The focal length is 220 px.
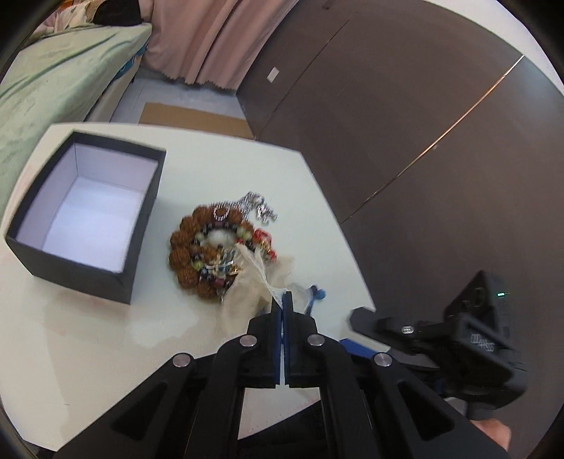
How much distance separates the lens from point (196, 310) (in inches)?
6.42

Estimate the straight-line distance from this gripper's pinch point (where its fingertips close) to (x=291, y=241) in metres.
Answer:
0.139

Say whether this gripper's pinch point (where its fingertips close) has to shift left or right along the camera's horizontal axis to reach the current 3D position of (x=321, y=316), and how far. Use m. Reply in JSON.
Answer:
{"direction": "right", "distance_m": 0.044}

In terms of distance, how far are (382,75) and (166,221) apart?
0.818 meters

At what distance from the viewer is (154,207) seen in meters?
0.188

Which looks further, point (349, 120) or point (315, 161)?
point (315, 161)

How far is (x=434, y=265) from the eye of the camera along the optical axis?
48.2 cm

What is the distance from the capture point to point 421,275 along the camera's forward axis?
1.686 feet

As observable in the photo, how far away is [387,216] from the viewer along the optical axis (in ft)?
1.975

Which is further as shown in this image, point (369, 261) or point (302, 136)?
point (302, 136)

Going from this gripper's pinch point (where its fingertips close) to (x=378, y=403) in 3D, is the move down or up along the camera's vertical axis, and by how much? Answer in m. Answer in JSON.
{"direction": "down", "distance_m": 0.017}

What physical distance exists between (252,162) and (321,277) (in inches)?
7.56

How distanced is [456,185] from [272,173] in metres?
0.489

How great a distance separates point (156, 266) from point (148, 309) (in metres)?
0.039

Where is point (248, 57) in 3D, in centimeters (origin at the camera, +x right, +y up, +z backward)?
(-24.0, 133.2, -112.8)

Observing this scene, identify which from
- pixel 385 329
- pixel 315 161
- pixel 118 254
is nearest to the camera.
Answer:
pixel 385 329

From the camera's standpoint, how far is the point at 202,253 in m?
0.180

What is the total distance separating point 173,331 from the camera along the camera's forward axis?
0.471 ft

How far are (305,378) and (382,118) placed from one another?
756 millimetres

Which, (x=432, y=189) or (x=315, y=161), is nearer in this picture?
(x=432, y=189)

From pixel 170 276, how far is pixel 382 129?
0.713 m

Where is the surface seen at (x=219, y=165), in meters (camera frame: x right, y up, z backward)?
(-0.083, 0.102, -0.268)

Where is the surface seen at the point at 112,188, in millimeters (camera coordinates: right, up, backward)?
(-172, 54, -166)

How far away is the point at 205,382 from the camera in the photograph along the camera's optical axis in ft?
0.205

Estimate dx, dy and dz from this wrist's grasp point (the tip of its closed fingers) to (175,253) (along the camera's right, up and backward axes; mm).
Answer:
(-90, 25, -37)

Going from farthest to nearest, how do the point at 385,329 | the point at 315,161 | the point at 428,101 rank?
1. the point at 315,161
2. the point at 428,101
3. the point at 385,329

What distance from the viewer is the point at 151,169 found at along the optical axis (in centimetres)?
16.5
